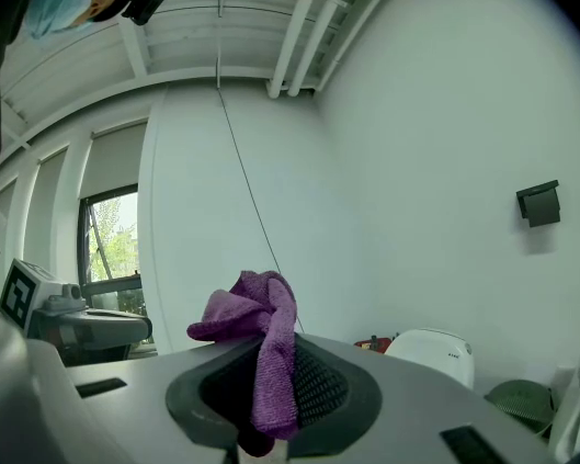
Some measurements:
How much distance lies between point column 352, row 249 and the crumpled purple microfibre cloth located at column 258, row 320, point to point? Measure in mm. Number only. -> 1235
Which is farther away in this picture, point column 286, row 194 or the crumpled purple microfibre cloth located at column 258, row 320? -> point column 286, row 194
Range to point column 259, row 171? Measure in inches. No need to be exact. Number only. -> 45
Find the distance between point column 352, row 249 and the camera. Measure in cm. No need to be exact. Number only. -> 123
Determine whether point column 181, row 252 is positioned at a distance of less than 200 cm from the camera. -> yes
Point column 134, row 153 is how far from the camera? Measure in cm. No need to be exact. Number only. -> 102
